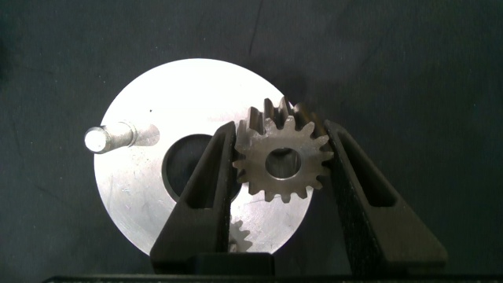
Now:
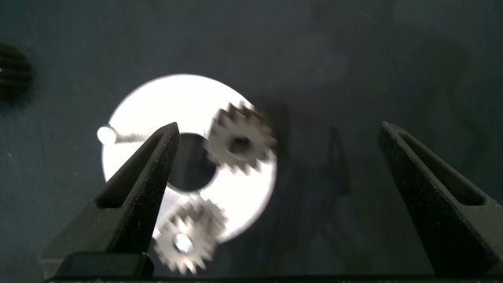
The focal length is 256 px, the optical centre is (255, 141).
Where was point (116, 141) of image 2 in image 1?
[108, 147]
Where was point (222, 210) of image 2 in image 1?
[245, 233]
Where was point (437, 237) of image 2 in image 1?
on the gripper
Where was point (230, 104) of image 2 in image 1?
[268, 102]
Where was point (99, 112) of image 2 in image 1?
[88, 102]
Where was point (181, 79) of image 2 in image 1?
[200, 63]
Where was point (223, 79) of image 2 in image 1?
[254, 66]
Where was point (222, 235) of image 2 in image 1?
hidden
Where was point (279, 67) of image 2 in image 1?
[329, 50]
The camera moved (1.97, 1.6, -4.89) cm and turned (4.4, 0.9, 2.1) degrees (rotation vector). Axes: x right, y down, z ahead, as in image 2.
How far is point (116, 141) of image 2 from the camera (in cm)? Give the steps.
Match in image 1: (108, 147)
Lens distortion: small
With the camera's turn undone = (108, 147) rotated by (-4.4, -0.9, -2.1) degrees = (102, 172)
Parallax in y = 172 − 141 = 31 px
Pixels from centre = 172 − 141 = 31 px
Depth = (focal length × move down − pixels from centre × move ahead) ÷ parallax = (256 × 1.6 − 31 × (-4.89)) ÷ 31 = (409.6 − (-151.59)) ÷ 31 = 561.19 ÷ 31 = 18.1 cm
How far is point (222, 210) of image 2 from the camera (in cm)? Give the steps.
Match in image 1: (245, 233)
Lens distortion: small
With the camera's turn undone = (245, 233) rotated by (-4.4, -0.9, -2.1) degrees = (244, 256)
Parallax in y = 256 − 210 = 46 px
Pixels from centre = 256 − 141 = 115 px
Depth = (focal length × move down − pixels from centre × move ahead) ÷ parallax = (256 × 1.6 − 115 × (-4.89)) ÷ 46 = (409.6 − (-562.35)) ÷ 46 = 971.95 ÷ 46 = 21.1 cm
